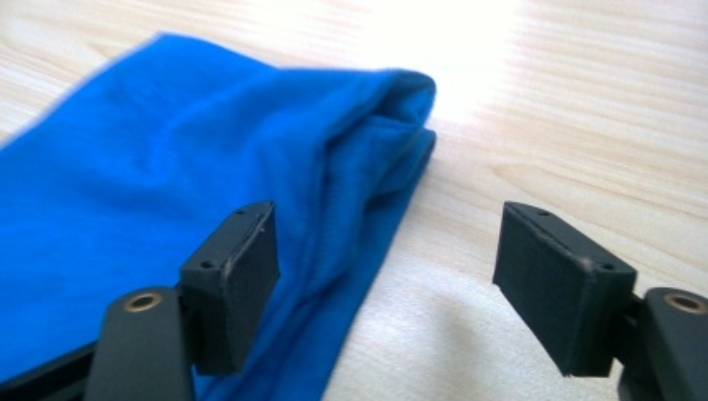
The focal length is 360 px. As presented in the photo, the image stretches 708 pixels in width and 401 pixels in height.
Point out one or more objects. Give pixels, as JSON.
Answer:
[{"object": "thick roll", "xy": [393, 126]}]

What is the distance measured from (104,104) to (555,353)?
19.8 cm

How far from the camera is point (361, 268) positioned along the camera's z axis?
134 mm

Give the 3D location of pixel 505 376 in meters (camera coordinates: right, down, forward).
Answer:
(0.048, 0.056, 0.115)

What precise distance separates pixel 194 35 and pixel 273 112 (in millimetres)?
116

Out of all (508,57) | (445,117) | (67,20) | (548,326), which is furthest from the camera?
(67,20)

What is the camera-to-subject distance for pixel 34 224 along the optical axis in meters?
0.141

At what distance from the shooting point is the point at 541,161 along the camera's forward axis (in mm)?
162

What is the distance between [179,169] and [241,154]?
0.025m

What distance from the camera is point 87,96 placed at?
0.170m

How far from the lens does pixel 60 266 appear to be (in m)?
0.125

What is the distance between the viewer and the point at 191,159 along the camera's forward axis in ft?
0.482

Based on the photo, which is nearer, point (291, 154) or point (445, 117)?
point (291, 154)

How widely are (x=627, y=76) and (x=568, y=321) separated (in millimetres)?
184

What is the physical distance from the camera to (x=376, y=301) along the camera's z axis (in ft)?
0.422

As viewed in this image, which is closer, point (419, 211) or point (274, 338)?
point (274, 338)

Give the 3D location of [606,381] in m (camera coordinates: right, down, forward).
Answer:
(0.072, 0.052, 0.102)

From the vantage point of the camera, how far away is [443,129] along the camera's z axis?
6.82 inches
